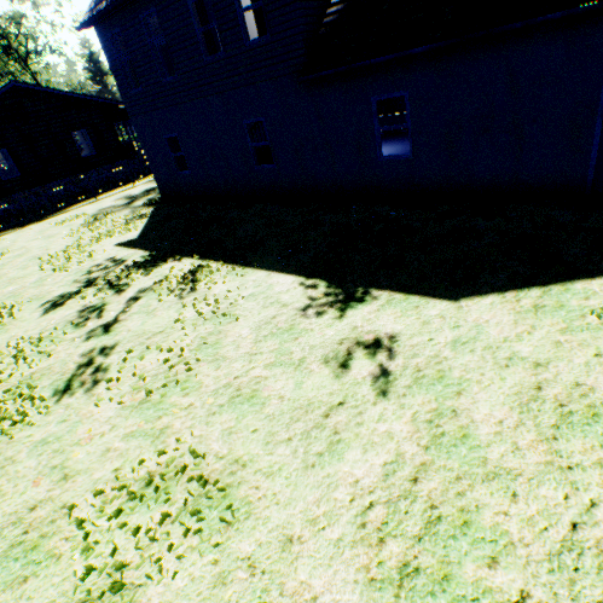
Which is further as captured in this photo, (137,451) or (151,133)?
(151,133)

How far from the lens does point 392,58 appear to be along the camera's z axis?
29.6 ft

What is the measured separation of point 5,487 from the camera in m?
4.57

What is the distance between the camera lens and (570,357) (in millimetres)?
4406

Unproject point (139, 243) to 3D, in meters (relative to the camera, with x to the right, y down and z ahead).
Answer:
(-5.20, -1.84, 12.58)

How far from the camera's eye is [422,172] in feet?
33.8

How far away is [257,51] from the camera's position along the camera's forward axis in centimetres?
1163

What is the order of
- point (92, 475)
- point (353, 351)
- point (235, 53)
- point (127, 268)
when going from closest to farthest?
point (92, 475), point (353, 351), point (127, 268), point (235, 53)

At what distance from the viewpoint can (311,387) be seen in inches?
194

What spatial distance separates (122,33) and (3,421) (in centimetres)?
1514

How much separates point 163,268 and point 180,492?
703 centimetres

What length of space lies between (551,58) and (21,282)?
14.5 m

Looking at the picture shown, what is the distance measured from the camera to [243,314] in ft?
22.9

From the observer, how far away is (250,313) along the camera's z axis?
6.96m

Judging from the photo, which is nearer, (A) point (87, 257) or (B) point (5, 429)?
(B) point (5, 429)

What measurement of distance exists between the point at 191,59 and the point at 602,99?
39.3ft

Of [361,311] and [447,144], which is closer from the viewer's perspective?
[361,311]

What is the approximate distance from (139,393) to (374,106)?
8.97m

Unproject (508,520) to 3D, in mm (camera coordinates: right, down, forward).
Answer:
(1671, 1771, 3047)

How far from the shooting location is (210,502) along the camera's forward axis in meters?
3.79

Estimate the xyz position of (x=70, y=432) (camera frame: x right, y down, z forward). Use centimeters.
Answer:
(-311, 177, 520)

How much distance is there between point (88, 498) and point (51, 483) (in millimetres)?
672

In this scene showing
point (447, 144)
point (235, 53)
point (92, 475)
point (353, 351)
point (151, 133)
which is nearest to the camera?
point (92, 475)
